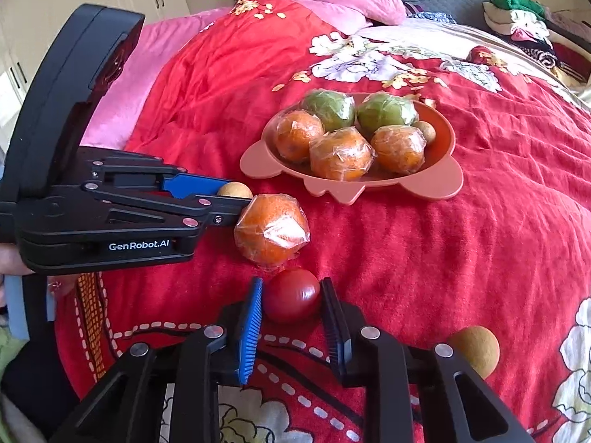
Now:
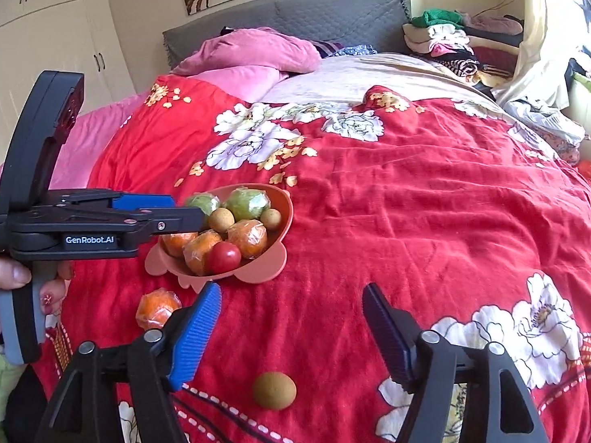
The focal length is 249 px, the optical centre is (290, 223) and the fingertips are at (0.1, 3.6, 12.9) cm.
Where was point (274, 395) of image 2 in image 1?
[490, 357]
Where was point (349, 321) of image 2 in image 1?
[540, 264]
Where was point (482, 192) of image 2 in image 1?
out of view
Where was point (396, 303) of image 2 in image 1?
[572, 251]
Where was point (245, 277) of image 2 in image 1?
[416, 189]
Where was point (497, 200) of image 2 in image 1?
out of view
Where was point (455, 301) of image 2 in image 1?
out of view
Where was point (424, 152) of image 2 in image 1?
[548, 116]
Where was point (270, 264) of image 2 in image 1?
[442, 181]
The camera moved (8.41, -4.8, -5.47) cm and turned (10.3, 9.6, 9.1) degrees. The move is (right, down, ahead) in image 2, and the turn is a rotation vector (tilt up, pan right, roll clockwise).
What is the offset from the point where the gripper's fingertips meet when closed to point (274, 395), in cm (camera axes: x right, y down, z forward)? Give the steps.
In image 1: (490, 357)
Lens distortion: too large to triangulate
Depth by eye ≈ 12.3 cm
Right of the camera ≈ -1.0 cm
Down from the camera ≈ 10.2 cm
From the fingertips = (right, down, depth) - fingertips = (-1.0, 10.2, 12.3) - (0.1, 3.6, 12.9) = (-1.1, 6.6, -0.6) cm
Is that point where the fingertips would close? no
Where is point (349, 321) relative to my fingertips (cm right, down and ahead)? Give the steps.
In image 1: (540, 264)
Lens distortion: too large to triangulate
Depth by eye ≈ 15.6 cm
Right of the camera ≈ 4.0 cm
Down from the camera ≈ 6.6 cm
From the fingertips = (right, down, depth) - fingertips = (4.0, 6.6, 15.6) - (0.1, 3.6, 12.9) = (3.9, 3.0, 2.7) cm
Is that point where the fingertips would close? no
